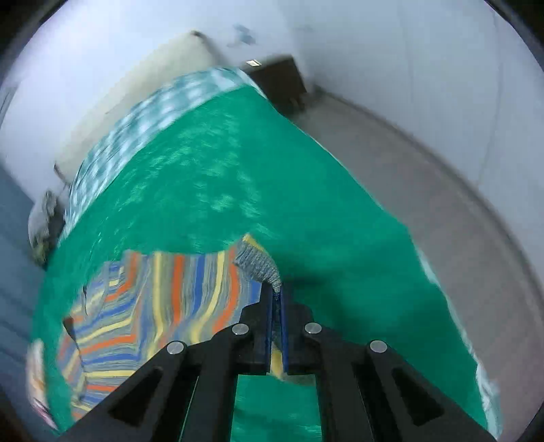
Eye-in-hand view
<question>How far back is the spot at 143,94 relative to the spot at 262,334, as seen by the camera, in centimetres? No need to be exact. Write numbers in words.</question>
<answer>Ninety-one centimetres</answer>
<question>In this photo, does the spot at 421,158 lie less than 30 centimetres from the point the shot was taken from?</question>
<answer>No</answer>
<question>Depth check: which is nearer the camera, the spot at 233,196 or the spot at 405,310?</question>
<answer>The spot at 405,310</answer>
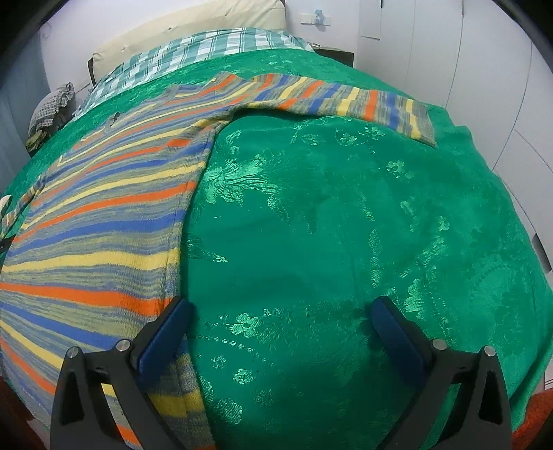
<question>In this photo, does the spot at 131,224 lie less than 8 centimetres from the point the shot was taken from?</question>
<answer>No</answer>
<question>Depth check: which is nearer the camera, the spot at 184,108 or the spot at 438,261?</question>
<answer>The spot at 438,261</answer>
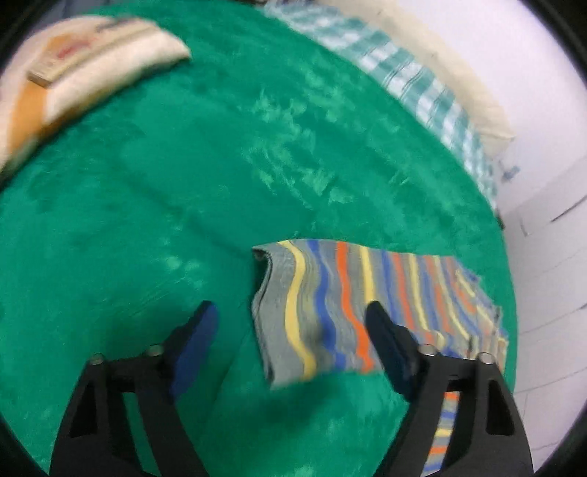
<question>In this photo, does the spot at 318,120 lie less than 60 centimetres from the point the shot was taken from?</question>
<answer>Yes</answer>
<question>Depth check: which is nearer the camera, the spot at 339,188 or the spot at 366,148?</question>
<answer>The spot at 339,188</answer>
